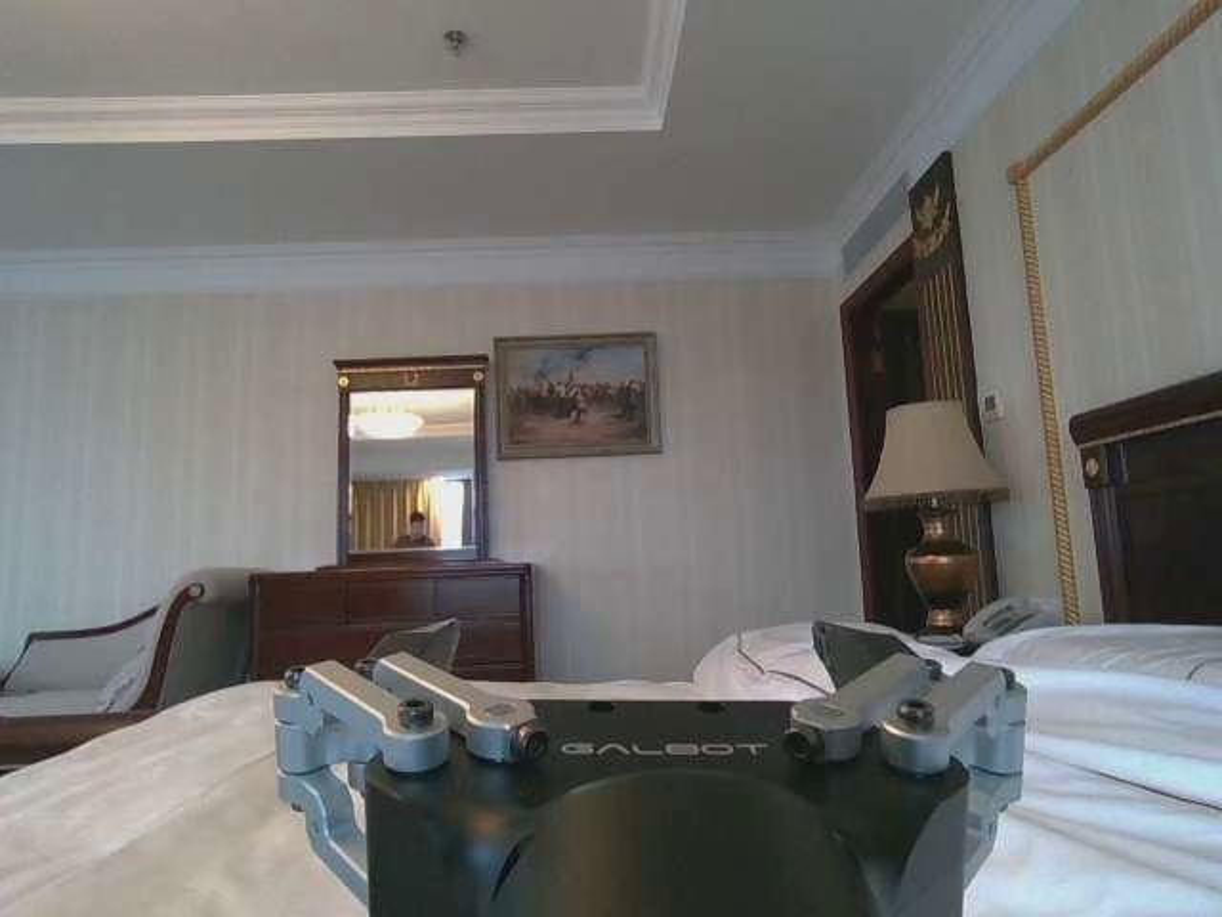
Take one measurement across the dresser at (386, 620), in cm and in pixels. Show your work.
True size: about 108.3 cm
Edge pixels: (254, 620), (531, 620)
Size in pixels = 531 - 254 = 277 px
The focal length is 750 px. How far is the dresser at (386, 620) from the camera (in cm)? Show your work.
Distance from the camera = focal length * true size / size in pixels = 750 * 108.3 / 277 = 293.2 cm
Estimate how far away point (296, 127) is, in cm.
261.9
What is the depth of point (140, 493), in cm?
336.3
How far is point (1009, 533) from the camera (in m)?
2.217
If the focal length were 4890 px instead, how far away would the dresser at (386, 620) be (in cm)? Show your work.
Distance from the camera = focal length * true size / size in pixels = 4890 * 108.3 / 277 = 1911.9 cm
